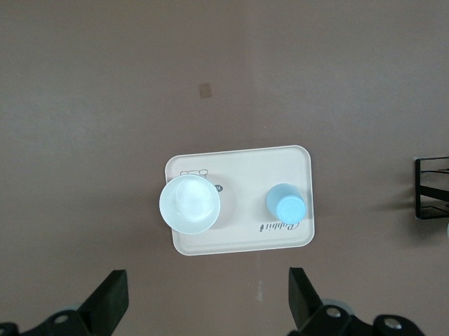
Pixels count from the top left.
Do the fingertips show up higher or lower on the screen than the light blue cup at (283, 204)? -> lower
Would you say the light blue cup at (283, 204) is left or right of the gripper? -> right
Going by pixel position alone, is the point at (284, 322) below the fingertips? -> yep
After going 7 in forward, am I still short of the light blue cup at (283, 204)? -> yep
